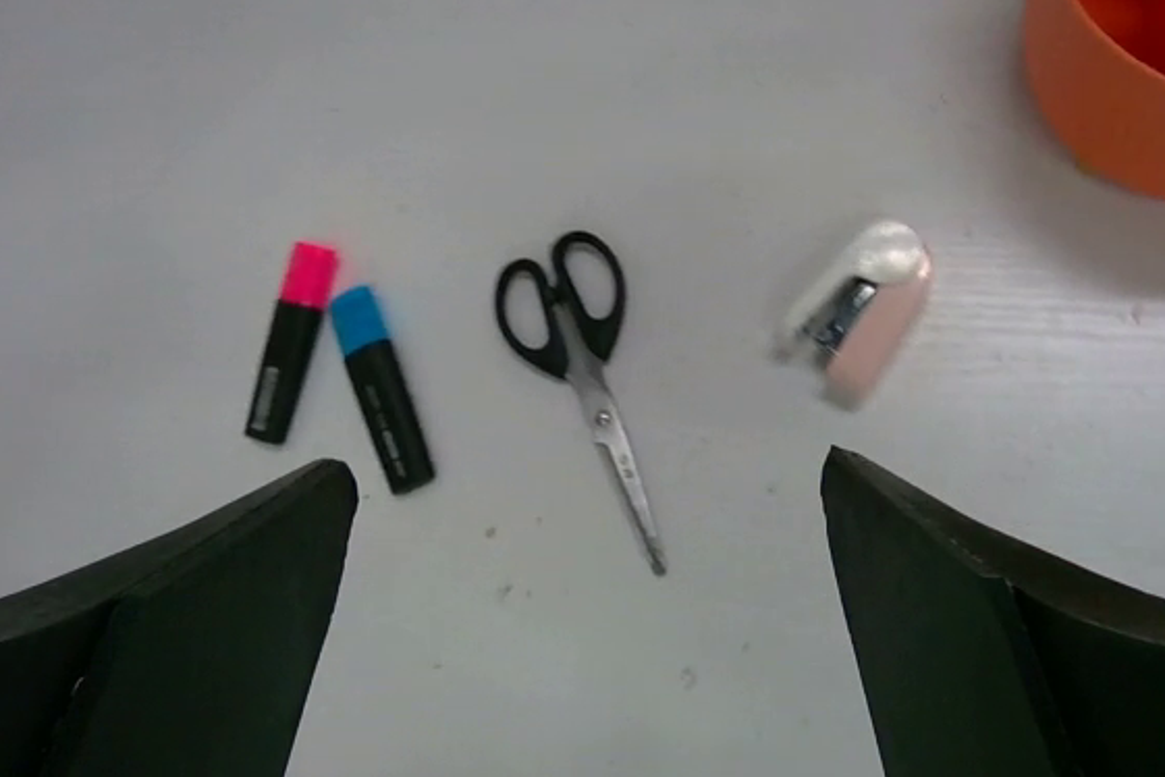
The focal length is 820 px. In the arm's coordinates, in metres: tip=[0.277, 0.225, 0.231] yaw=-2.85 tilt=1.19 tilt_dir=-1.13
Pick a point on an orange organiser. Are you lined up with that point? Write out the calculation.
Orange organiser: at (1147, 30)
Spot straight below the gripper: (783, 549)
Offset right in the image ≈ 0.147 m
Offset up in the image ≈ 0.167 m
Image right, in the arm's axes = (cos(yaw), sin(yaw)) = (cos(-2.85), sin(-2.85)) = (-0.958, -0.287)
Image up, in the arm's axes = (-sin(yaw), cos(yaw)) = (0.287, -0.958)
Move = offset right × image right + offset up × image up = 0.147 × (-0.958, -0.287) + 0.167 × (0.287, -0.958) = (-0.093, -0.202) m
New position = tip + move = (0.277, 0.225) + (-0.093, -0.202) = (0.184, 0.023) m
Length of the move = √((-0.093)² + (-0.202)²) = 0.222 m
Lined up (within 0.02 m)? 0.222 ≥ 0.02, so no
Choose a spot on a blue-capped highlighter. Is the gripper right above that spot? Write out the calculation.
Blue-capped highlighter: at (358, 320)
Spot straight below the gripper: (783, 549)
Offset right in the image ≈ -0.195 m
Offset up in the image ≈ 0.116 m
Image right, in the arm's axes = (cos(yaw), sin(yaw)) = (cos(-2.85), sin(-2.85)) = (-0.958, -0.287)
Image up, in the arm's axes = (-sin(yaw), cos(yaw)) = (0.287, -0.958)
Move = offset right × image right + offset up × image up = -0.195 × (-0.958, -0.287) + 0.116 × (0.287, -0.958) = (0.220, -0.055) m
New position = tip + move = (0.277, 0.225) + (0.220, -0.055) = (0.497, 0.170) m
Length of the move = √(0.220² + (-0.055)²) = 0.227 m
Lined up (within 0.02 m)? 0.227 ≥ 0.02, so no
